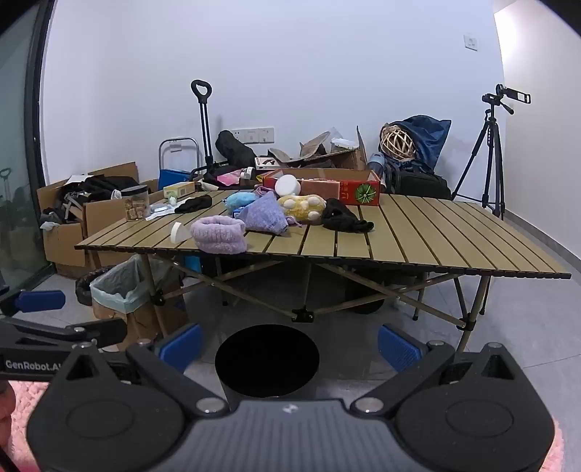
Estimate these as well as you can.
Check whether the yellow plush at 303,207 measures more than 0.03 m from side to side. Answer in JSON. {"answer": true}
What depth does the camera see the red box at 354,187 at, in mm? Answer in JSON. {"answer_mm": 703}
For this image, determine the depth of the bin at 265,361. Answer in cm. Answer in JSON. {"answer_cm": 63.7}
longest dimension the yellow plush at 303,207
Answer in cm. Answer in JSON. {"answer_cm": 8.7}
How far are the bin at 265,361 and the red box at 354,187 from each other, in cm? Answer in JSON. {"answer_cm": 51.1}
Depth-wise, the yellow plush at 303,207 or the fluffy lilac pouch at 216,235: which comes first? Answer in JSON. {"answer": "fluffy lilac pouch"}
